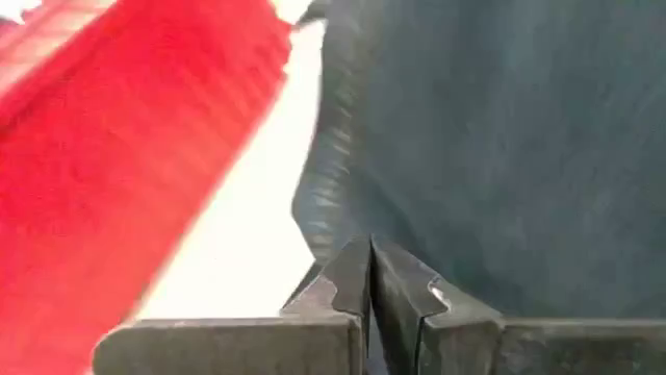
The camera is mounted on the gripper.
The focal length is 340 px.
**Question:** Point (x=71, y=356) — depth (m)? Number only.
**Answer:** 0.309

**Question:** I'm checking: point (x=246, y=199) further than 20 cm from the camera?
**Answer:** Yes

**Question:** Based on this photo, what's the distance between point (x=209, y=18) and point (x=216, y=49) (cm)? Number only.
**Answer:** 3.4

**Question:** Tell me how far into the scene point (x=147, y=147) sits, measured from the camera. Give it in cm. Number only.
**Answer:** 34.3

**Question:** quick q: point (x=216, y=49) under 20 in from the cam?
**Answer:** Yes

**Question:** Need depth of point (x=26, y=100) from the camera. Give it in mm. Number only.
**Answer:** 257

